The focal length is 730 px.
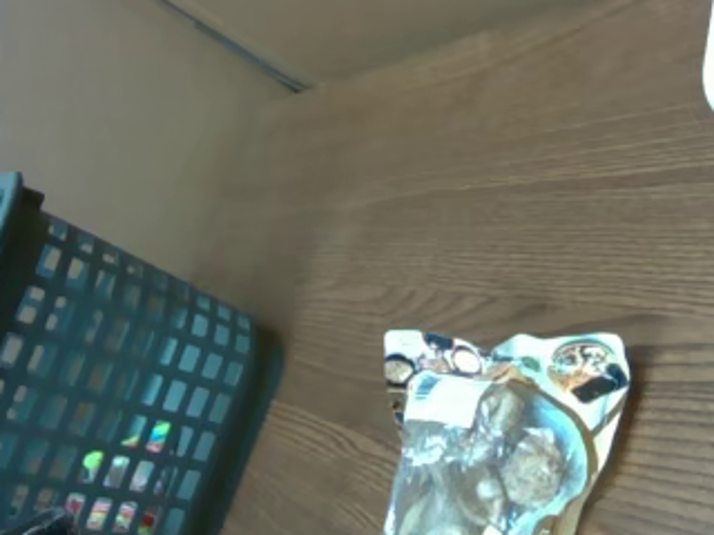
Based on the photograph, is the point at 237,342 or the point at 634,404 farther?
the point at 237,342

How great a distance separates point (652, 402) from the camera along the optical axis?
376 millimetres

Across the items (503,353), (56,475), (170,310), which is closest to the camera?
(503,353)

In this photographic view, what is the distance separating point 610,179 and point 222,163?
742 mm

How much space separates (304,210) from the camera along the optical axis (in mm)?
816

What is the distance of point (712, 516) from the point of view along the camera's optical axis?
32.6cm

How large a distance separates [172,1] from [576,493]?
0.827 metres

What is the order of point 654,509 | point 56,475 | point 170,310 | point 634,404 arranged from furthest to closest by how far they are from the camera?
point 170,310, point 56,475, point 634,404, point 654,509

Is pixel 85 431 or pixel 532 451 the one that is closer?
pixel 532 451

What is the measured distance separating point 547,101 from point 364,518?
0.343m

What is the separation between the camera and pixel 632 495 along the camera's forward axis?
1.193 feet

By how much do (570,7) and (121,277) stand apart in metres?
0.428

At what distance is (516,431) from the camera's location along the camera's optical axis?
38.1 cm

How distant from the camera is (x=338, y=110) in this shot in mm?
850

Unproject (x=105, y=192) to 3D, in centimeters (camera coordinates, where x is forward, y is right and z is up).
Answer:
(102.2, -33.6, 10.1)

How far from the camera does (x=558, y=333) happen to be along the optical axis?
0.449 m

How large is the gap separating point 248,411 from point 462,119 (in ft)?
1.097

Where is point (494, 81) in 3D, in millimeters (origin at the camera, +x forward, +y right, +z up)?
(617, 119, 160)

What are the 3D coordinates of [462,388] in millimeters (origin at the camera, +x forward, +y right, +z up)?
(412, 62, -70)

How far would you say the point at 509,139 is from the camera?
56.7 centimetres

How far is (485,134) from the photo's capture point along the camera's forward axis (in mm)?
596

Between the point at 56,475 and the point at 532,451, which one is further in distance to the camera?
the point at 56,475

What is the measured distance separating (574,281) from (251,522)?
0.377 m
